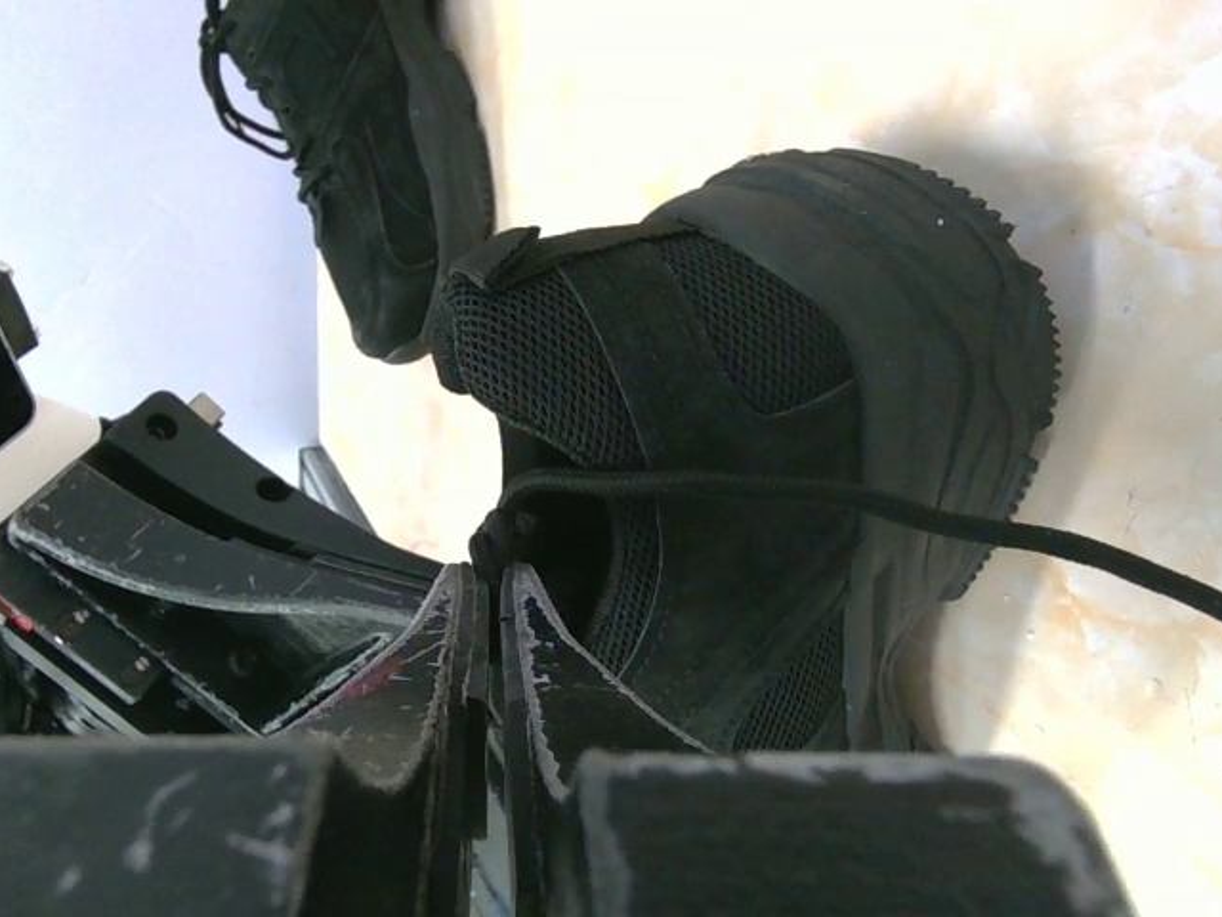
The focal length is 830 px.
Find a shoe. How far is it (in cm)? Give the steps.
Position in the image: (350, 67)
Edges: (300, 186), (472, 95)
Size in pixels = sqrt((472 - 300)^2 + (186 - 95)^2) = 195 px
True size ≈ 9.2 cm
Distance = focal length * true size / size in pixels = 830 * 9.2 / 195 = 39.2 cm
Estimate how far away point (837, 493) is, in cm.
13.5
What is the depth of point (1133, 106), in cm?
15.0
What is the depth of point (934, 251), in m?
0.14
